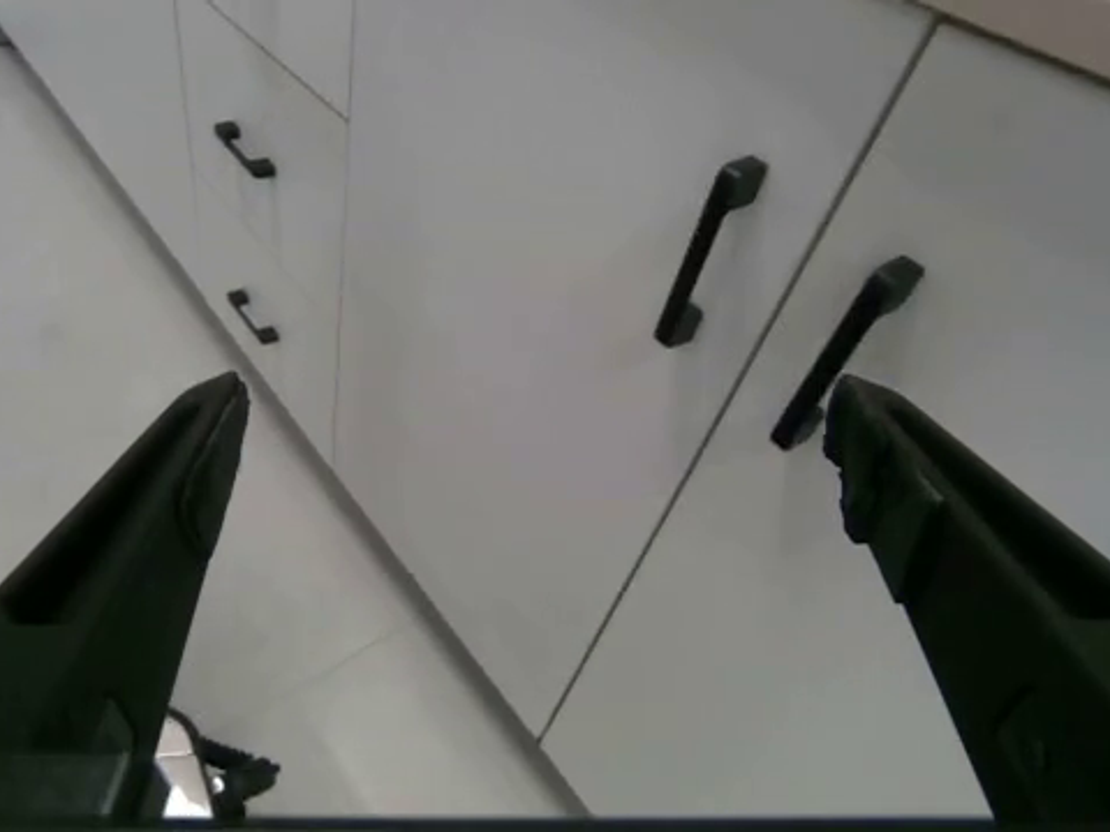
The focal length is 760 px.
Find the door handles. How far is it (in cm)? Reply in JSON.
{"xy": [706, 246], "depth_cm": 33.9}
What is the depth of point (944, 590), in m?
0.090
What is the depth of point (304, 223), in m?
0.741
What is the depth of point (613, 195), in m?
0.412
